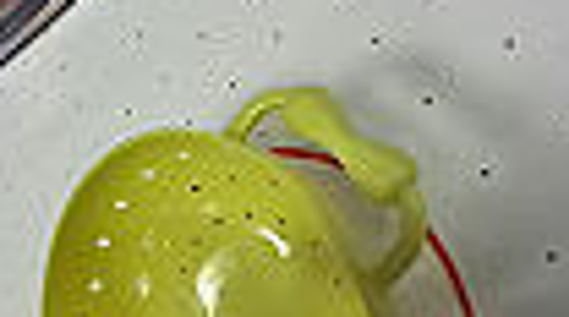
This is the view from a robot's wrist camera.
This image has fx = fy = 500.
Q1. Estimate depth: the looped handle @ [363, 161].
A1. 4.2 in

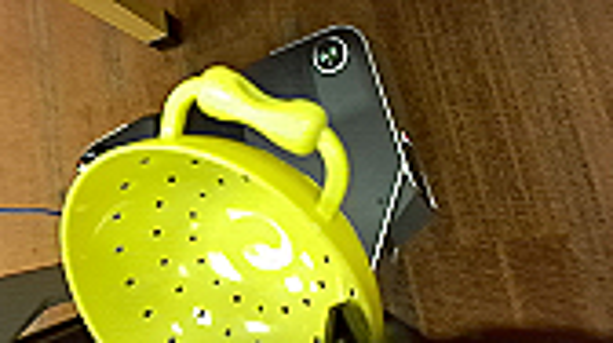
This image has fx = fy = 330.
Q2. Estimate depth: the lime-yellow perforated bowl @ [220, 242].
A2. 6.2 in

